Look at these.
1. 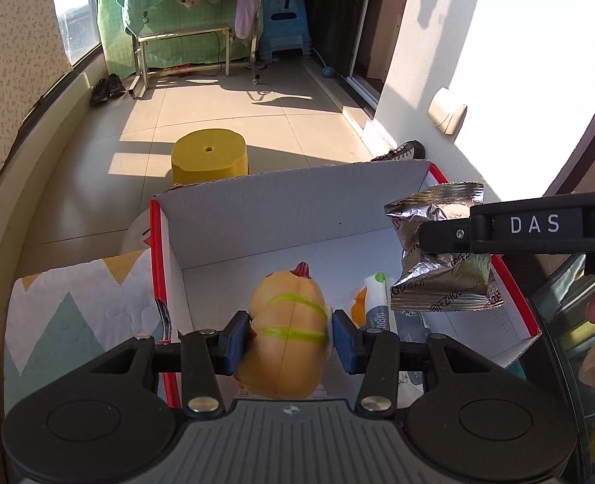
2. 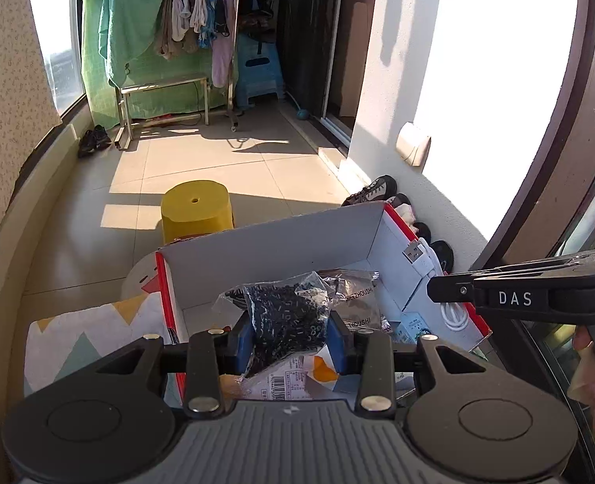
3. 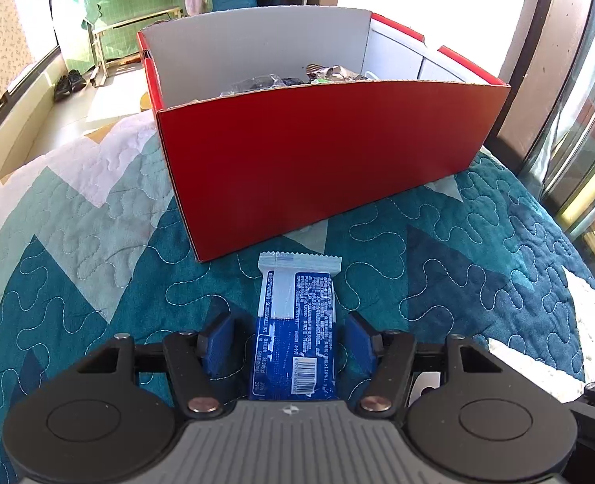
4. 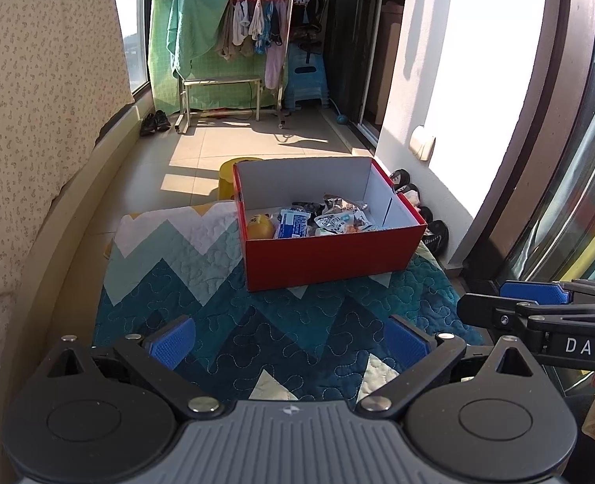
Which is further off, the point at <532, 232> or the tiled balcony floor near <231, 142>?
the tiled balcony floor near <231, 142>

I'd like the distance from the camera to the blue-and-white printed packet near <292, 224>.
0.468 m

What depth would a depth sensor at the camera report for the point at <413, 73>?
0.961 m

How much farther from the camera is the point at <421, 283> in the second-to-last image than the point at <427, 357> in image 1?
0.101 m

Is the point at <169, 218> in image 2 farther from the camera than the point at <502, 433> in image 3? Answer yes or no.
yes

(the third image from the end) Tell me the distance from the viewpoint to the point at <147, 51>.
1.231 m

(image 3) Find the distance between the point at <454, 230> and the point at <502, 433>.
0.199 m

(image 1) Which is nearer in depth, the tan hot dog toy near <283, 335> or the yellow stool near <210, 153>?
the tan hot dog toy

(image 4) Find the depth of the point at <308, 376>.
0.346 m

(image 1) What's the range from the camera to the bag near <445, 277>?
0.159 m

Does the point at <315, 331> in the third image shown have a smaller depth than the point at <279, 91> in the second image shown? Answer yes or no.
yes

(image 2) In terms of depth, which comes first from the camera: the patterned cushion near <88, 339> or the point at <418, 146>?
the patterned cushion near <88, 339>

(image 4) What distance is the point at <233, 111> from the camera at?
1.963 m

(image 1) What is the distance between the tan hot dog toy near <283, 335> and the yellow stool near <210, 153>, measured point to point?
0.678 m

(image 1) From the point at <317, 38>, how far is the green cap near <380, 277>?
1.927 m

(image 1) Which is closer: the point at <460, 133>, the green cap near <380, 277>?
the green cap near <380, 277>

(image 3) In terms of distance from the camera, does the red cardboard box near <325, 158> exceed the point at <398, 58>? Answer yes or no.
no

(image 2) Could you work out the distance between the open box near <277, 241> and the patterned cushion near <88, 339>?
0.273 m

